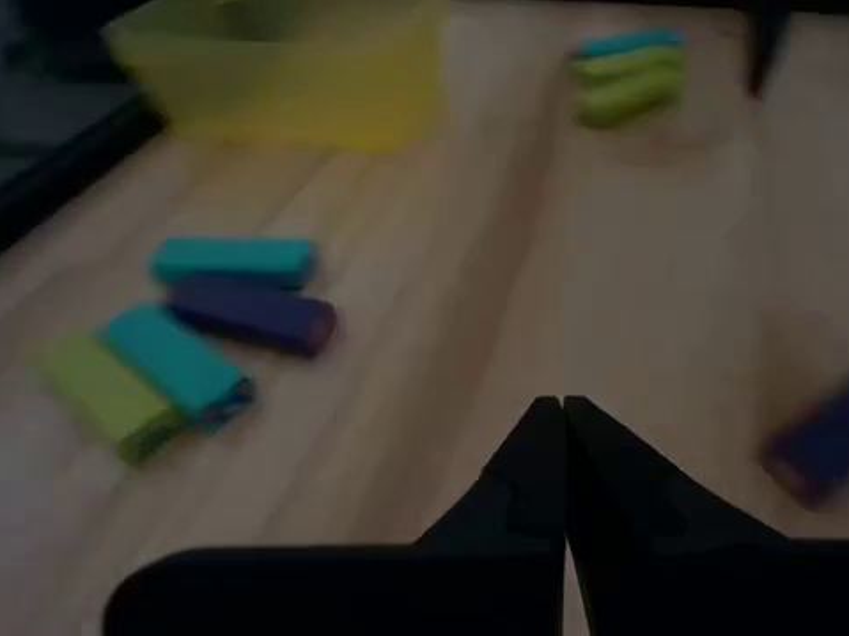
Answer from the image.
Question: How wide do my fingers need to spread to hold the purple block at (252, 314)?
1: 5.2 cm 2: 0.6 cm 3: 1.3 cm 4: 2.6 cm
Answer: 4: 2.6 cm

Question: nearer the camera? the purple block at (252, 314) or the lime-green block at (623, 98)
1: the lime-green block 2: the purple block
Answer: 2: the purple block

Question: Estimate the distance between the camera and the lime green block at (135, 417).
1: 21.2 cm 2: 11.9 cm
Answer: 1: 21.2 cm

